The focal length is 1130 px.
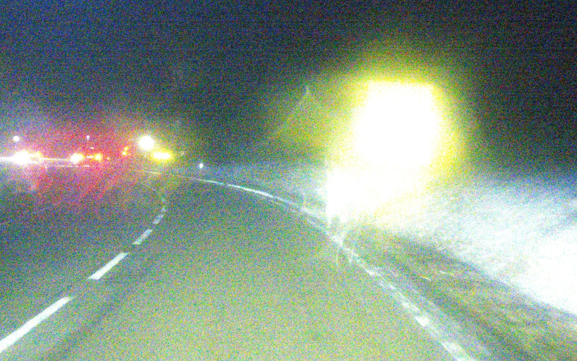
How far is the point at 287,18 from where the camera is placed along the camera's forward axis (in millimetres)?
26895

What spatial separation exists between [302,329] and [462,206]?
13681mm

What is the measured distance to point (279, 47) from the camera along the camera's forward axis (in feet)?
88.6

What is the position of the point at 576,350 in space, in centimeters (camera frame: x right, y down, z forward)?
(219, 129, 865)

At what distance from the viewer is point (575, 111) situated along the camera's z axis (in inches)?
1034

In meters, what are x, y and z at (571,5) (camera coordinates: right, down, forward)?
(6.13, -3.76, 24.64)

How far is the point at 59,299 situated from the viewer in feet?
39.7

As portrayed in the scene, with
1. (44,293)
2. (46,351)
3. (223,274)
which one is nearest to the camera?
(46,351)

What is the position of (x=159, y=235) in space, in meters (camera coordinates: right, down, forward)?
(-2.62, 1.11, 22.95)

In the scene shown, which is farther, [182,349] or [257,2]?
[257,2]

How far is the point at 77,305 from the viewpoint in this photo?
38.5 ft

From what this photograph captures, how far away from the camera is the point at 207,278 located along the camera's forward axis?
14.4 meters

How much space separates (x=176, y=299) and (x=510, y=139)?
66.2 ft

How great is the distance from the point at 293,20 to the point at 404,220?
5418 mm

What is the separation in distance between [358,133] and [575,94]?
5570 mm

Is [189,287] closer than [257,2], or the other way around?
[189,287]

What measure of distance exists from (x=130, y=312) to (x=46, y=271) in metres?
4.17

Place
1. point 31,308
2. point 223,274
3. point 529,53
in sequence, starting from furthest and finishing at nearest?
point 529,53 > point 223,274 > point 31,308

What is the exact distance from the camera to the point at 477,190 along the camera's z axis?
24.0 meters

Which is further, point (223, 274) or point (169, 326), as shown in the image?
point (223, 274)

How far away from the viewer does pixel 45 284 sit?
44.8ft

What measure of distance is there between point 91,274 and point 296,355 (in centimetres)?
677

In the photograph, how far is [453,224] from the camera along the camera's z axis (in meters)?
21.6
